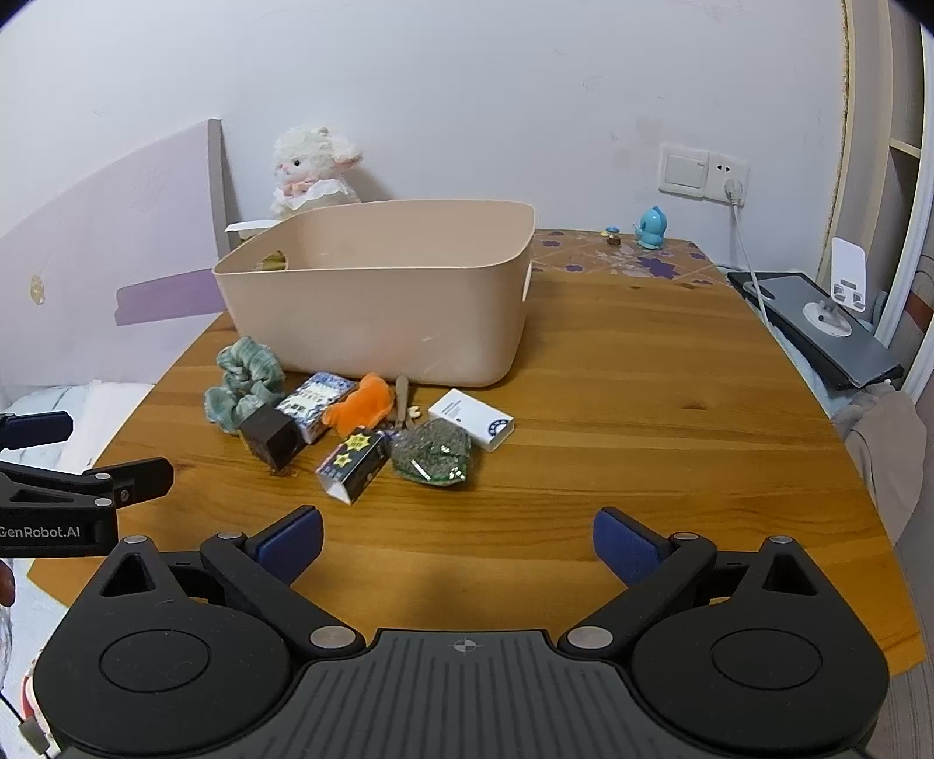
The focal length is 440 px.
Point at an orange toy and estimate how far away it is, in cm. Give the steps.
Location: (371, 401)
Opposite edges: (336, 428), (388, 385)
Size in pixels = √((388 − 336)² + (428 − 385)²) = 67 px
True size ≈ 5.4 cm
Distance from the camera = focal length × true size / size in pixels = 440 × 5.4 / 67 = 35.5 cm
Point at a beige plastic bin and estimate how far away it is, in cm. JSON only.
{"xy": [413, 288], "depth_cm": 31.0}
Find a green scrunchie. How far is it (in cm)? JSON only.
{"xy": [254, 378], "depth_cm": 35.6}
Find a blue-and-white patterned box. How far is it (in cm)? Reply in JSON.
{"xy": [322, 388], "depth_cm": 36.2}
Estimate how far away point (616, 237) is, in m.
0.647
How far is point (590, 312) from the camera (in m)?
0.480
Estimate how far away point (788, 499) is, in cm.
26.3
